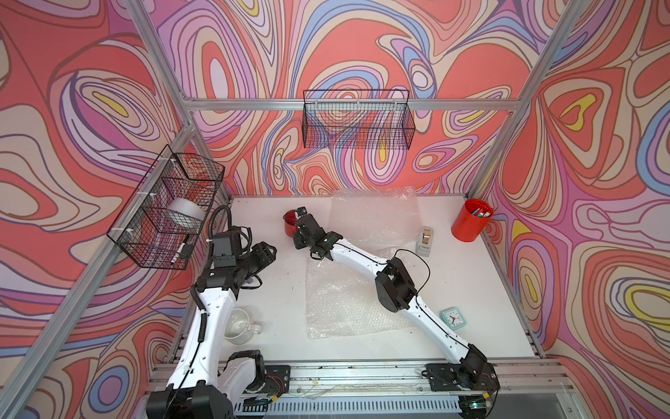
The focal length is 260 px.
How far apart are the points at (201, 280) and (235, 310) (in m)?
0.295
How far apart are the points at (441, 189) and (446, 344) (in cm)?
79.7
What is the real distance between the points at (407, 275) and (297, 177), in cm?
71.3
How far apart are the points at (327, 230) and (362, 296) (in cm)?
32.2
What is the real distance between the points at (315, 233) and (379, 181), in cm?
52.3
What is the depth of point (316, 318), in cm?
85.5
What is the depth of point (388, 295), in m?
0.652
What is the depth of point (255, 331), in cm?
78.4
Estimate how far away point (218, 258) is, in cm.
58.8
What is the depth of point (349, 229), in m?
1.106
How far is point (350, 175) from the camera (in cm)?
118.4
